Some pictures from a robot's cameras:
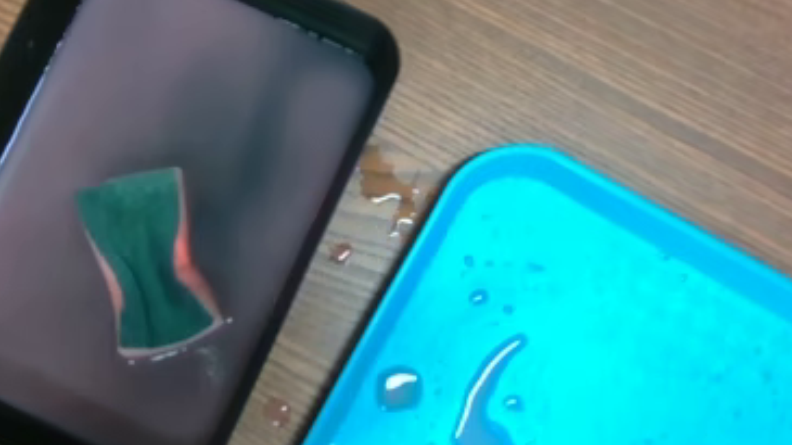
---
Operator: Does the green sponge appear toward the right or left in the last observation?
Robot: Left
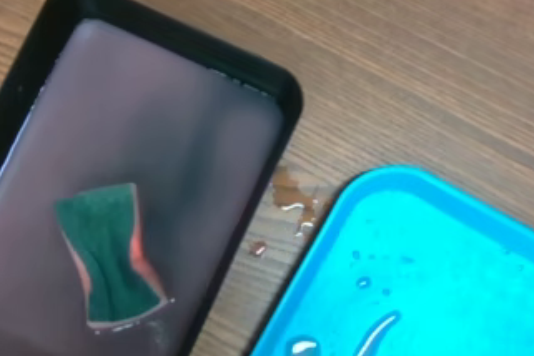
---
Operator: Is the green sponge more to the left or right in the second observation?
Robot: Left
